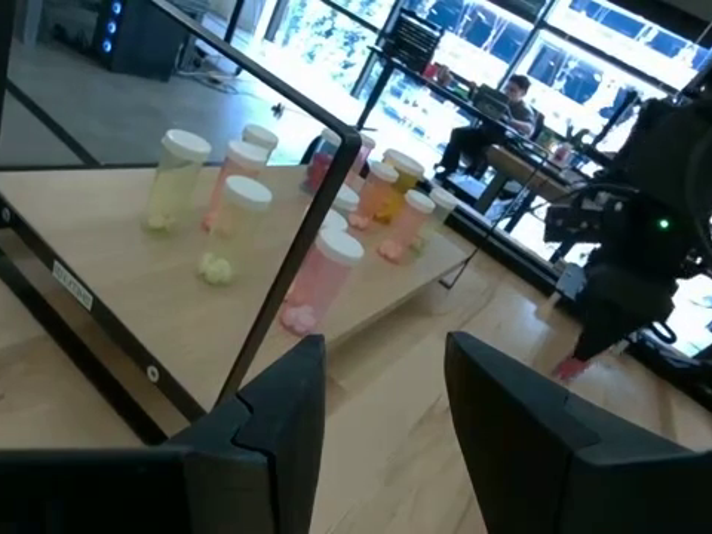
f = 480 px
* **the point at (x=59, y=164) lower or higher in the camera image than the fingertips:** Higher.
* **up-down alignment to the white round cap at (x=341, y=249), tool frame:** Down 1 in.
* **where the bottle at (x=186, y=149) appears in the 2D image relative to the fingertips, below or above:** Above.
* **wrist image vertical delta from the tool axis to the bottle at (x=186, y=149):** Up 1 in.
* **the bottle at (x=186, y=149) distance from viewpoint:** 11 in.
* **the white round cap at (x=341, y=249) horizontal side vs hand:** Left.
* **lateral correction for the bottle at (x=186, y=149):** Left.
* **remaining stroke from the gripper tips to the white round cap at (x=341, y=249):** 6 in.
